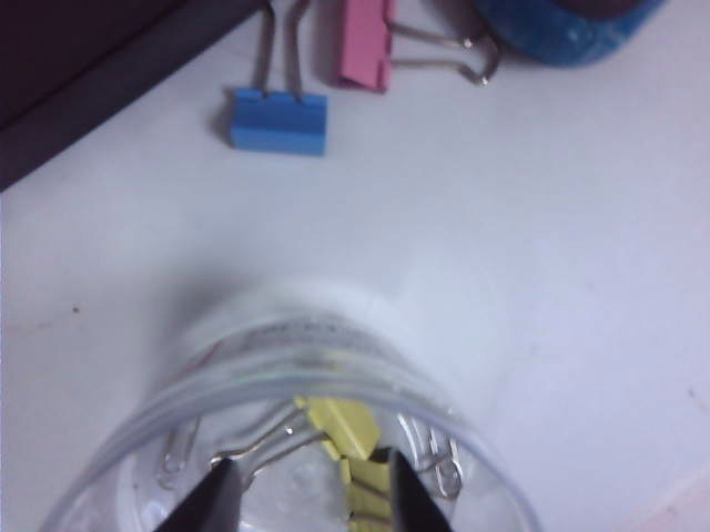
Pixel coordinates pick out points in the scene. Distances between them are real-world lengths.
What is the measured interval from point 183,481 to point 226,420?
21 millimetres

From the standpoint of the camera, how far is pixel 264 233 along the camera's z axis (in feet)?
0.478

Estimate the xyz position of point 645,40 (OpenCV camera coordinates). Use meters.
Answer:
(0.087, -0.070, 0.156)

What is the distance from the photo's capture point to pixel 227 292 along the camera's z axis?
0.145 metres

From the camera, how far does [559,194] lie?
155mm

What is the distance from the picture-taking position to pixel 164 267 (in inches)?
5.63

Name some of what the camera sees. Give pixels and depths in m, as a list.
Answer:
- pink clip (367, 44): 0.140 m
- clips (346, 427): 0.146 m
- blue clip (280, 121): 0.138 m

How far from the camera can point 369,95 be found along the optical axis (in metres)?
0.147

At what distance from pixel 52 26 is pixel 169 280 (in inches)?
2.67

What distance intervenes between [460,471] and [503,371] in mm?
33

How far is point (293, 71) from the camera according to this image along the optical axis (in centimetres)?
14.2

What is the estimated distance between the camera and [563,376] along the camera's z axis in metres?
0.159

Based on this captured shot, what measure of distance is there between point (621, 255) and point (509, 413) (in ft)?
0.200

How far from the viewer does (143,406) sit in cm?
14.3

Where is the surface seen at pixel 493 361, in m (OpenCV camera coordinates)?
(0.040, 0.029, 0.156)
